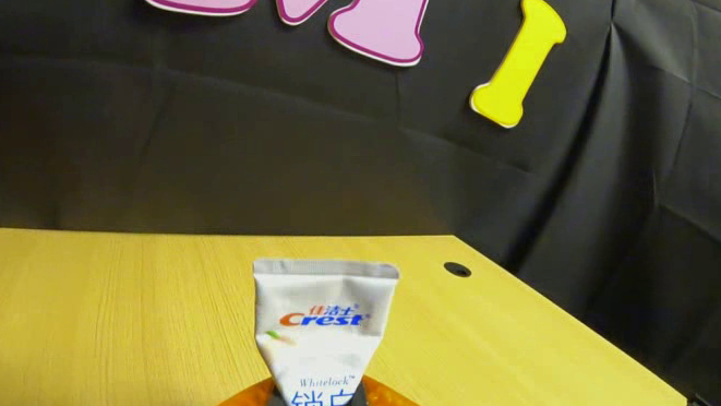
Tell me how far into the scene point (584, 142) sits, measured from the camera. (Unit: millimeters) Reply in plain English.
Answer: It's about 751 mm away.
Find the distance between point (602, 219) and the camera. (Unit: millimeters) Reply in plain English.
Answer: About 766 mm from the camera.
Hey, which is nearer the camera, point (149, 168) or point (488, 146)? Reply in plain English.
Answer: Point (149, 168) is the nearer one.
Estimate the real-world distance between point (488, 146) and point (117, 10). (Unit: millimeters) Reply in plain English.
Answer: Straight line: 609 mm.
